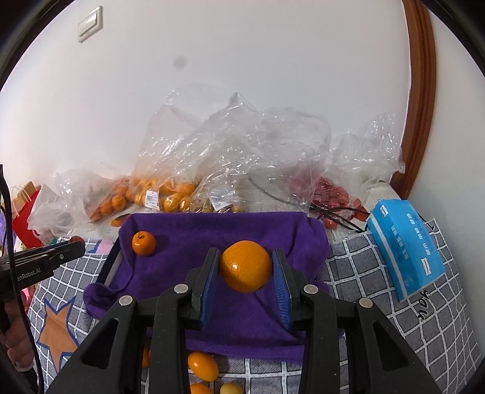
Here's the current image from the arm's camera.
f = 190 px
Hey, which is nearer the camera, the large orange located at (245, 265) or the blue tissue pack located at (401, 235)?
The large orange.

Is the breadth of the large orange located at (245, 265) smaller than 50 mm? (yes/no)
Yes.

